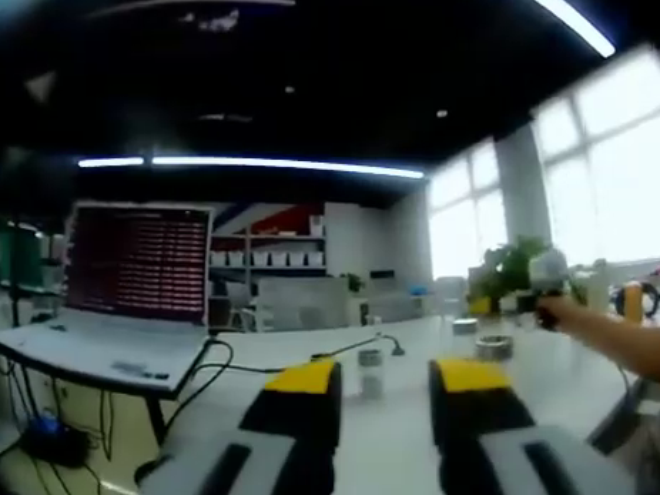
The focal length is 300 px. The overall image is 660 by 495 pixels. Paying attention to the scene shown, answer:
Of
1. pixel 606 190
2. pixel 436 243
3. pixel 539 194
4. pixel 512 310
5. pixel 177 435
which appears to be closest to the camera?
pixel 177 435

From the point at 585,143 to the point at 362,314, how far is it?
9.341ft

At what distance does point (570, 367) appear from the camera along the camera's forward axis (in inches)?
16.47

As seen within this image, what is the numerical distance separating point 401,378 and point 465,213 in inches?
147.60

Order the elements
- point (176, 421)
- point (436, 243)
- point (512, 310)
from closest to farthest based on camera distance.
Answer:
point (176, 421) < point (512, 310) < point (436, 243)

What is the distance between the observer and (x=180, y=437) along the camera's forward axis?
316 mm

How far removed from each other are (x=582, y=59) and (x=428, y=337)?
291.0 centimetres

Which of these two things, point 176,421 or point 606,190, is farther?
point 606,190

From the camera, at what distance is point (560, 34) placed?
141.5 cm

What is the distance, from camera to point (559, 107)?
2070 millimetres

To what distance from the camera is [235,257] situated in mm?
5274

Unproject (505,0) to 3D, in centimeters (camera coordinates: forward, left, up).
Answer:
(130.1, -117.0, 180.6)

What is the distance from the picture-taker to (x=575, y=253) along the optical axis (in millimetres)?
2053

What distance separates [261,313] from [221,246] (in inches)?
126.87

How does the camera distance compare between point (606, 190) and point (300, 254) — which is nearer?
point (606, 190)

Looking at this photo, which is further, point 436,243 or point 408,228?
point 408,228

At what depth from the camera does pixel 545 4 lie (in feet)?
3.281

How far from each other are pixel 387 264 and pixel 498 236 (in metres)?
2.775

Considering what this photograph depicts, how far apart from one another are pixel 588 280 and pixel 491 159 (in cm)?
318.6

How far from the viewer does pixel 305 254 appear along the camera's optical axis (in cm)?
551.1

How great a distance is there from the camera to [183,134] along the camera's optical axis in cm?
347.9

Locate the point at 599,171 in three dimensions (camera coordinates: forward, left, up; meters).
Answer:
(1.721, -2.308, 0.644)

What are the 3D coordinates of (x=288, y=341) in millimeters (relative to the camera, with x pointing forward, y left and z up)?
(1050, 160, -343)
